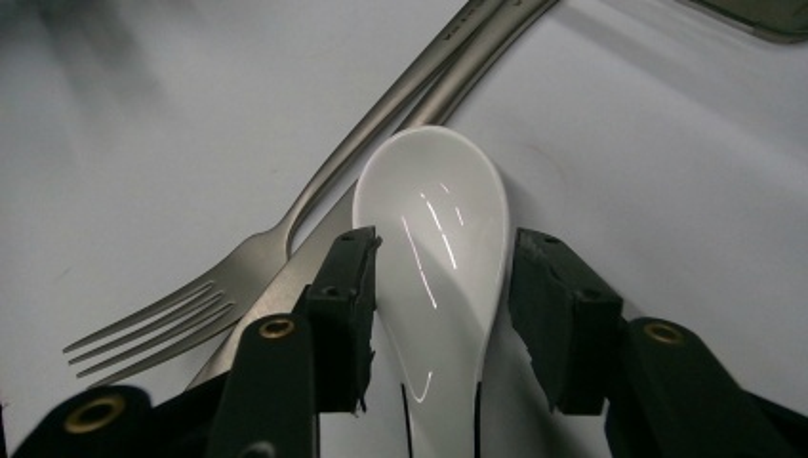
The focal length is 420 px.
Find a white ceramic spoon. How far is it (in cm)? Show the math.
Pixel: (429, 199)
Edge pixels: (409, 131), (476, 392)
Apparent size = sqrt((476 - 409)**2 + (392 - 131)**2) = 269 px
Real size ~ 7.0 cm
Depth = focal length * real size / apparent size = 420 * 7.0 / 269 = 10.9 cm
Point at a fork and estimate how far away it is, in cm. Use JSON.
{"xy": [212, 302], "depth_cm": 13.3}
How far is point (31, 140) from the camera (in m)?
0.204
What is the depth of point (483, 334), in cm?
10.1
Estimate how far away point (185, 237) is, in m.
0.151
